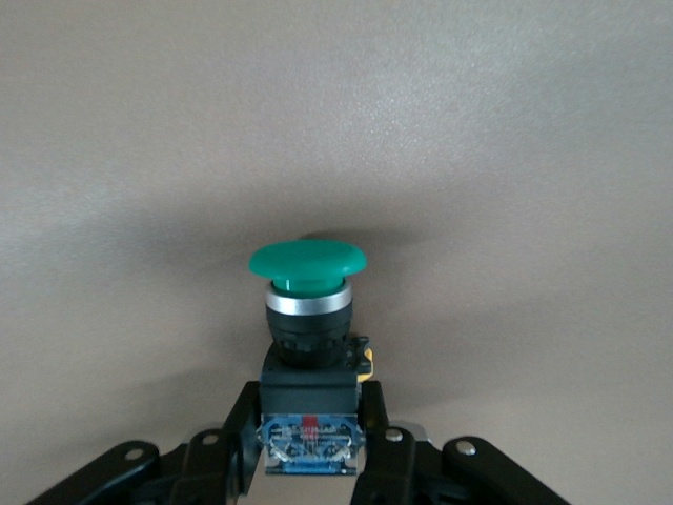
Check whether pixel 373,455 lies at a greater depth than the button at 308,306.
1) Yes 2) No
2

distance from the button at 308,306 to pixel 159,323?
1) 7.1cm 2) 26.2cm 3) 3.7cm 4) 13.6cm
1

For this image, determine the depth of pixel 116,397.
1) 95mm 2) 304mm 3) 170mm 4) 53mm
3

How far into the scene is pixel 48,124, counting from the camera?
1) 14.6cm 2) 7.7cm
1

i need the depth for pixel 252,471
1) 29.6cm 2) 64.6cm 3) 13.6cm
3

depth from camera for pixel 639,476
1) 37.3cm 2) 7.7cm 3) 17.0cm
3

